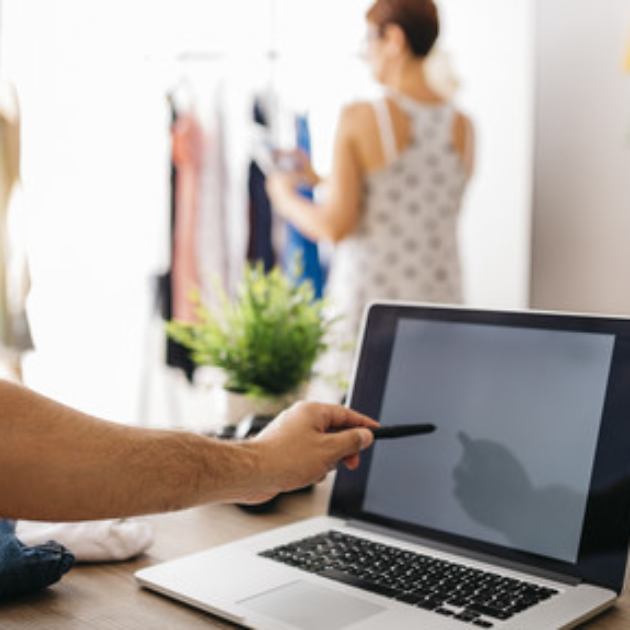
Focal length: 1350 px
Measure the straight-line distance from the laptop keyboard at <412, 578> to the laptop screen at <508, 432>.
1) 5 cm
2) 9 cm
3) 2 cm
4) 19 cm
4
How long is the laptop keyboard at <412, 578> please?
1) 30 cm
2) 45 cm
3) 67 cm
1
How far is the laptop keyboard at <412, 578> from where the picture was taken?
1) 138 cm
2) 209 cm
1
